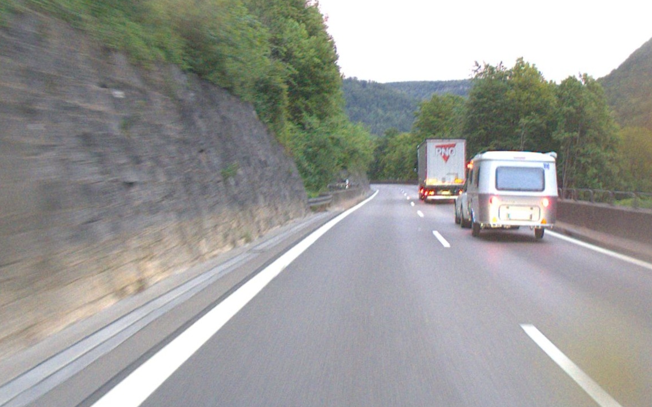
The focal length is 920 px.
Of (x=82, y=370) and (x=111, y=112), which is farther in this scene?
(x=111, y=112)

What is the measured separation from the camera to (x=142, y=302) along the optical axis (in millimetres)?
11235

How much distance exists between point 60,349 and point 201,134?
488 inches

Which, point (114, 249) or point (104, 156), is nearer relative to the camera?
point (114, 249)

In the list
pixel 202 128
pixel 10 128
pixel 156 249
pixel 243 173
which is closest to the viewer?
pixel 10 128

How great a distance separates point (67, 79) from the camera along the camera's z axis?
1220cm

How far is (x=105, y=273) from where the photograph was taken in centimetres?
1104

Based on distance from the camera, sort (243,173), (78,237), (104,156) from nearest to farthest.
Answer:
(78,237), (104,156), (243,173)

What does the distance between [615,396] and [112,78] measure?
1012 cm

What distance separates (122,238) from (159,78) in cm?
678

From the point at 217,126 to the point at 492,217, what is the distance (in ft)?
23.3

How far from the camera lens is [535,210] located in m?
22.5

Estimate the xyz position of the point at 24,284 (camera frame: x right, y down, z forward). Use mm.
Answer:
(-2746, 704, 8603)

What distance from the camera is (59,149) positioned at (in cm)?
1098

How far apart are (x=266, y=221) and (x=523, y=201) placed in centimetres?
714

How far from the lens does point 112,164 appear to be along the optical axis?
1277 cm

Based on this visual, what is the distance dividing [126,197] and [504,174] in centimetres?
1204

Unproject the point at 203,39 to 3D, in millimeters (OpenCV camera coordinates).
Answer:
(-2938, -3759, 22181)

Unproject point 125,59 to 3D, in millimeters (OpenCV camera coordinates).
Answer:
(-3403, -2335, 15813)

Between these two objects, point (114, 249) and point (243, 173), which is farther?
point (243, 173)

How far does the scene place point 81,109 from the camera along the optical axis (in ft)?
40.6

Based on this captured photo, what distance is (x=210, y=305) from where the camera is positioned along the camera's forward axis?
1090 cm

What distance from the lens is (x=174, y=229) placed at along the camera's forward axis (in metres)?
15.0
